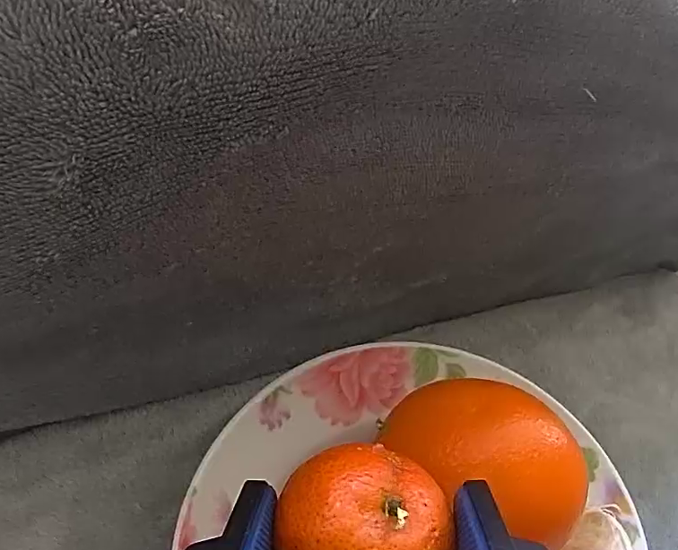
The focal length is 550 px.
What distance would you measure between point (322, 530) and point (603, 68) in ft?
0.494

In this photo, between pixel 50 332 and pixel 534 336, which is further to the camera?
pixel 534 336

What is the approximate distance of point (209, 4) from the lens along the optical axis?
0.279ft

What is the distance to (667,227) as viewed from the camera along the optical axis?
278 mm

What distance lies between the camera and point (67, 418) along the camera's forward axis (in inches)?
7.11

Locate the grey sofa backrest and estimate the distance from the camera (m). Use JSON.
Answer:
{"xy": [162, 73], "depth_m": 0.089}

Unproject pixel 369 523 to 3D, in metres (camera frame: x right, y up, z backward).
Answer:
(0.006, -0.046, -0.095)

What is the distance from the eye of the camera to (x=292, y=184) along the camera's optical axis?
0.139m

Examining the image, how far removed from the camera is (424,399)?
0.559ft

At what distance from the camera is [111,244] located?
0.382 ft

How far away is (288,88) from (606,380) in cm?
24.5

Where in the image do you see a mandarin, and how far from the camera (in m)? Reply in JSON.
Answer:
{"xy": [364, 531], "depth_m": 0.094}

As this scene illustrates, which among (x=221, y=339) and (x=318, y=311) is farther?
(x=318, y=311)

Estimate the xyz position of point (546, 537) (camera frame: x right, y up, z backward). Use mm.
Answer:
(67, -83, -153)

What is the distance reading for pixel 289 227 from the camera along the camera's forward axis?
0.508 ft

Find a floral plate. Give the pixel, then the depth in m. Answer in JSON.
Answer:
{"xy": [234, 449], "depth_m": 0.164}

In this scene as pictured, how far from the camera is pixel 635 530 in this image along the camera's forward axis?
182 millimetres

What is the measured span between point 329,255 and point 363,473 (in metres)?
0.089

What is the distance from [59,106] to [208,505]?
4.74 inches

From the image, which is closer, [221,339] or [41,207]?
[41,207]
